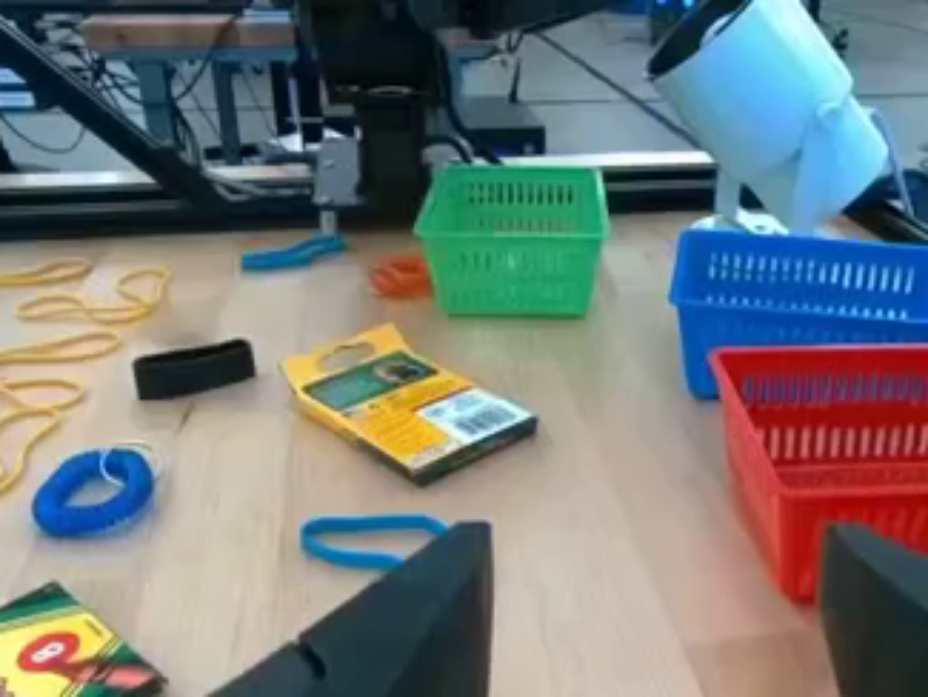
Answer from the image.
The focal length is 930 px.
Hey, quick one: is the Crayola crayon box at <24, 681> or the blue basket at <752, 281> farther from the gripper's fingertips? the blue basket
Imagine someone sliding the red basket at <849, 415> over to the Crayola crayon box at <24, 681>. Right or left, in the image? left
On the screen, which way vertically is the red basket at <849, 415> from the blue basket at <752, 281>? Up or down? down
